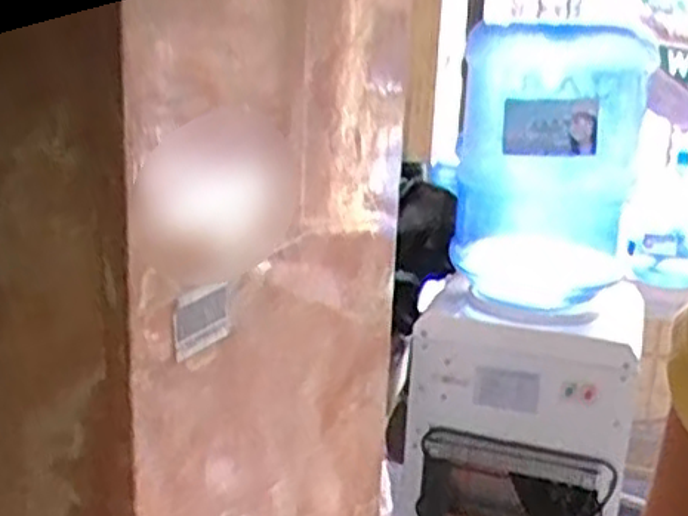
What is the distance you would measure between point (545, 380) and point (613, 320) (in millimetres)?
132

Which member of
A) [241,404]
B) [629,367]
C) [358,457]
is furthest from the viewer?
[629,367]

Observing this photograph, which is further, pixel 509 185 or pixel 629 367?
pixel 509 185

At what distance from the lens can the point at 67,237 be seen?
0.469m

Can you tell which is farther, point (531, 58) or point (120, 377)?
point (531, 58)

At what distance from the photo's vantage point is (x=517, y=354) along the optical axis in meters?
1.247

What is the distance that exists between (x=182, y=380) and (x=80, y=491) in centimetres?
8.6

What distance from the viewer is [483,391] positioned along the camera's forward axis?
124.7 centimetres

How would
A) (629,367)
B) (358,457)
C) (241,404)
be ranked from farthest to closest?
(629,367)
(358,457)
(241,404)

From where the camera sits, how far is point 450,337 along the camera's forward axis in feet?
4.160

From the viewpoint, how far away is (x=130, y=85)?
0.404 meters

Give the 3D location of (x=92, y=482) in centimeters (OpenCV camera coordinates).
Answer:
(-14.5, 13.0, 50.1)

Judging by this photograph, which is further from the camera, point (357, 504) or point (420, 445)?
point (420, 445)

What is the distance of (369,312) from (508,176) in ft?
1.961

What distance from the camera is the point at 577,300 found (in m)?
1.258

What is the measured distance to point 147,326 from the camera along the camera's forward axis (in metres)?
0.466

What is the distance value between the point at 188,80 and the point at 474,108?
0.935m

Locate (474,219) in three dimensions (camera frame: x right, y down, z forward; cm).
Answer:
(19.4, -5.7, 130.7)

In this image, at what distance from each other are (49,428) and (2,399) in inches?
1.29

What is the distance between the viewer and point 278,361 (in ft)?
2.069

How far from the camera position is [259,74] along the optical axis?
0.580 metres

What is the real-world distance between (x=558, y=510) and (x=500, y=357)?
0.857 ft

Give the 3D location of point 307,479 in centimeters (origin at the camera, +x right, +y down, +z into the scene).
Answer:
(-3.0, 18.0, 71.0)
